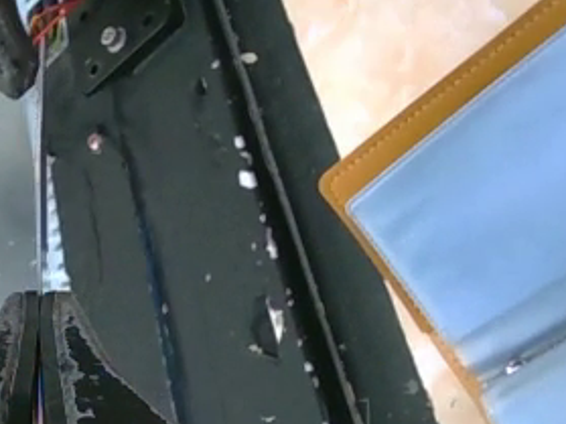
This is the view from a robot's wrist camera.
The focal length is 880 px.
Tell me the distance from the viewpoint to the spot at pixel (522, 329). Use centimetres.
26.3 cm
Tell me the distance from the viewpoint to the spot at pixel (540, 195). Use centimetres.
25.6 cm
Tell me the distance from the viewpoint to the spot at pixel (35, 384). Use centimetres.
9.9 cm
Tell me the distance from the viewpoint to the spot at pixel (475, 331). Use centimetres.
26.7 cm
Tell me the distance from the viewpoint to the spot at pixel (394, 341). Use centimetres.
30.9 cm
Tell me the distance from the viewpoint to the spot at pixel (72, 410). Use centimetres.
9.0 cm
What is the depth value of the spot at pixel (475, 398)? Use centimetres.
27.6 cm
